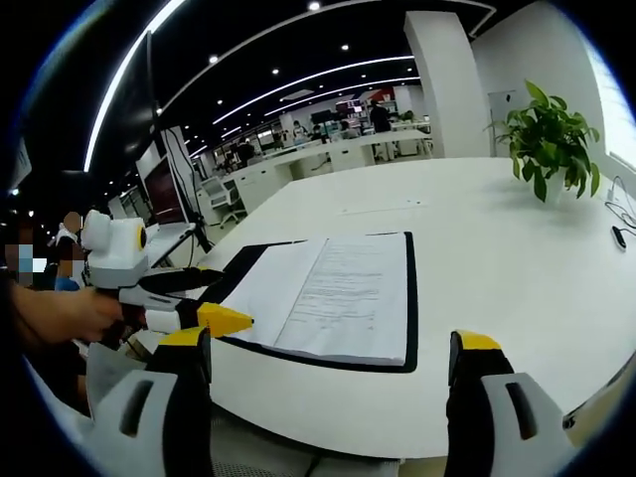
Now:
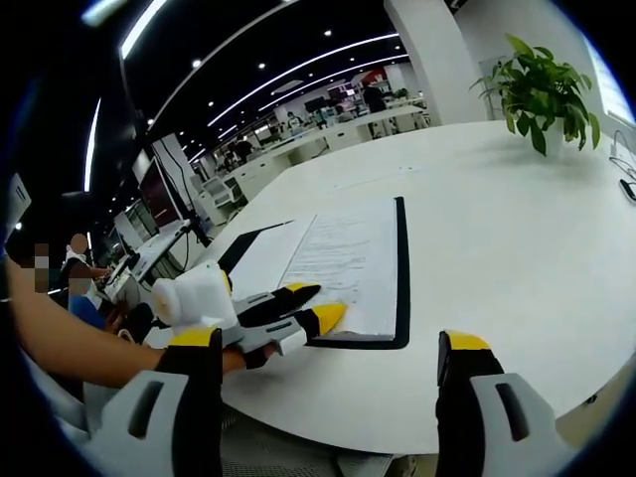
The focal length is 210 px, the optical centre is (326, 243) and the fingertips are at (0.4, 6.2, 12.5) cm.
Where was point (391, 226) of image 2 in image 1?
[401, 260]
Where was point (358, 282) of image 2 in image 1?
[372, 313]
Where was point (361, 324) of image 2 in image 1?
[374, 349]
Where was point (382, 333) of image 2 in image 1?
[395, 357]
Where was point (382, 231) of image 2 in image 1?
[393, 265]
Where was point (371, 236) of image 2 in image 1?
[383, 268]
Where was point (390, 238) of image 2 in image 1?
[400, 272]
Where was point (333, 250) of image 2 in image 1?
[346, 278]
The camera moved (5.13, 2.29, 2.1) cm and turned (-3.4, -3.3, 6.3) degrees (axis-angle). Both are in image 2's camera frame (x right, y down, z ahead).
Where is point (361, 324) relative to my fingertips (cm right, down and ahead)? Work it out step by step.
Same point in image 1: (374, 349)
Lens distortion: too large to triangulate
Depth ~ 21.5 cm
Right of the camera ~ 3.8 cm
Down from the camera ~ 8.7 cm
From the fingertips = (right, down, depth) - fingertips = (3.8, 8.7, 21.5) - (0.4, 6.2, 12.5) = (3.4, 2.5, 9.0) cm
Is that point where the fingertips would close? no
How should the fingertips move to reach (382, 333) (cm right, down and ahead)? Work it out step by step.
Same point in image 1: (395, 357)
Lens distortion: too large to triangulate
Depth ~ 19.7 cm
Right of the camera ~ 5.8 cm
Down from the camera ~ 9.2 cm
From the fingertips = (right, down, depth) - fingertips = (5.8, 9.2, 19.7) - (0.4, 6.2, 12.5) = (5.4, 3.0, 7.2) cm
Is that point where the fingertips would close? no
